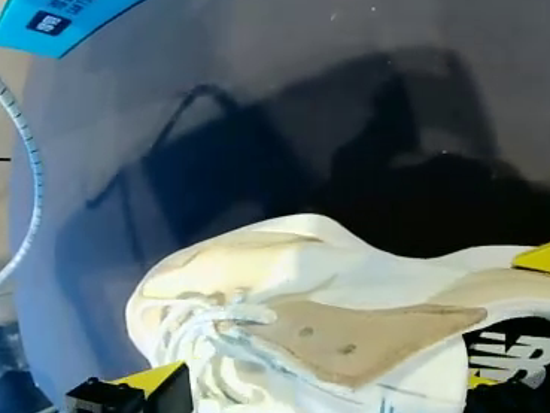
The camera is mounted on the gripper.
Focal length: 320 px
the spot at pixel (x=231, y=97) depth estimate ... 218 mm
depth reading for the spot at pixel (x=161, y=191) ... 249 mm
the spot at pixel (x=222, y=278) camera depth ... 147 mm
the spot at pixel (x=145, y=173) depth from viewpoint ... 260 mm
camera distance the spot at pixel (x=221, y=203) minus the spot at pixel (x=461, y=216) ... 71 mm
